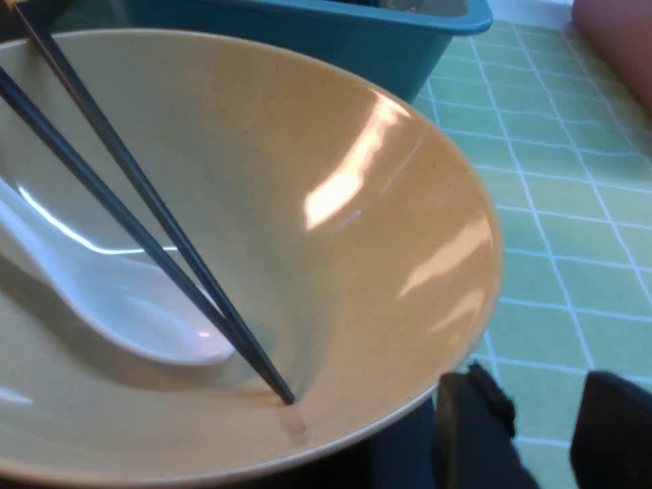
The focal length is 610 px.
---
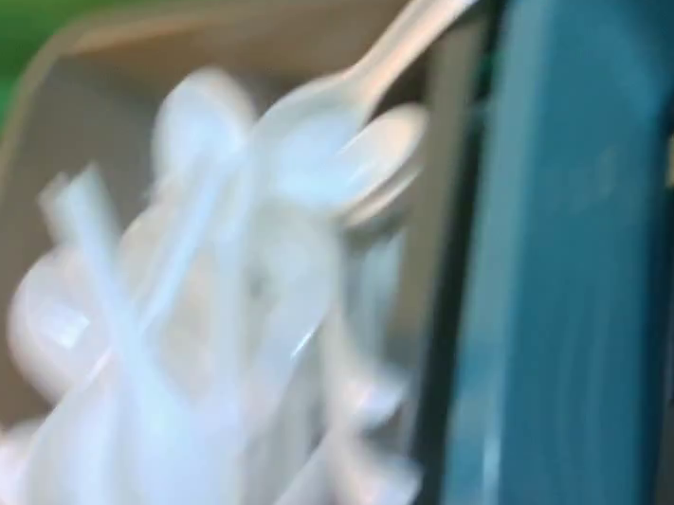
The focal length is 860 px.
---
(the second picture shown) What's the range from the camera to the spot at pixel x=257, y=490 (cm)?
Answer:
It's about 29.3cm away.
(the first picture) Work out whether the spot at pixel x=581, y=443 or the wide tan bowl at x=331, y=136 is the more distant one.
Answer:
the wide tan bowl at x=331, y=136
